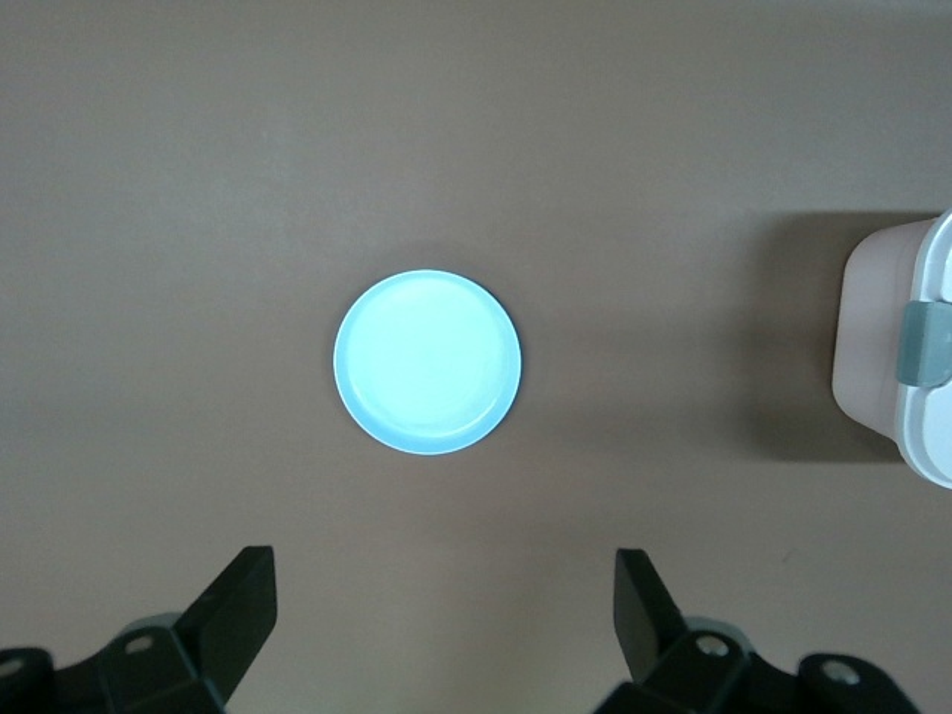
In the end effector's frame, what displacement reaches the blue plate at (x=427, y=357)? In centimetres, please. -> left: 4.5; up: 3.1; forward: 42.9
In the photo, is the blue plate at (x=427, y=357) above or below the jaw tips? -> above
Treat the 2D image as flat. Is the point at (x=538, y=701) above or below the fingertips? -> below
